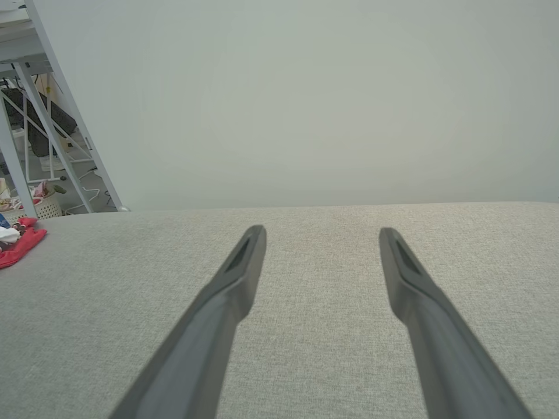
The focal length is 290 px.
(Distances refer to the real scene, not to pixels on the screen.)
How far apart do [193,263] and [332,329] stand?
0.20 meters

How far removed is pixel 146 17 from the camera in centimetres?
61.1

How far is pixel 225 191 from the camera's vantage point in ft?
2.54

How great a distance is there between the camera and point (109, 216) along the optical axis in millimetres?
580

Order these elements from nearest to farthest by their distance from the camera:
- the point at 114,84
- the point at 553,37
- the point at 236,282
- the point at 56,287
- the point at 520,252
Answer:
the point at 236,282, the point at 520,252, the point at 56,287, the point at 553,37, the point at 114,84

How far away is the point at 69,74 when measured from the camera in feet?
2.41

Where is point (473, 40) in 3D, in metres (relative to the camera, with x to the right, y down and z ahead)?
(0.337, -0.296, 0.455)

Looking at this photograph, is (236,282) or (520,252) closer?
(236,282)

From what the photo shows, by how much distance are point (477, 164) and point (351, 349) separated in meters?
0.53

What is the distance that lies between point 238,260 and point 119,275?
341 mm

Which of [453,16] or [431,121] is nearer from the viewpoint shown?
[453,16]

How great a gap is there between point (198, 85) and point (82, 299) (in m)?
0.49

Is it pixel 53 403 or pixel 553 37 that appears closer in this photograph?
pixel 53 403

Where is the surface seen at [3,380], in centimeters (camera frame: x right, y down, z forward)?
(-24.8, 15.4, 26.9)

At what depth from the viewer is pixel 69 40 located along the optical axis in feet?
2.26

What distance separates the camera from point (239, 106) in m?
0.65

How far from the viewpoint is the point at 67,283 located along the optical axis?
381 mm

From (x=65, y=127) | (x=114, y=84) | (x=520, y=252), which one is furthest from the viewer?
(x=65, y=127)

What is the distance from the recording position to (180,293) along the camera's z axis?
32.7 cm

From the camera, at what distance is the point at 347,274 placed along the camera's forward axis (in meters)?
0.31

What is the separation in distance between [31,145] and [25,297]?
2.56 m

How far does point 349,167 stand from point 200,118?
14.32 inches

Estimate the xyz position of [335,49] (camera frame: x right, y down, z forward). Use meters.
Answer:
(0.105, -0.306, 0.532)
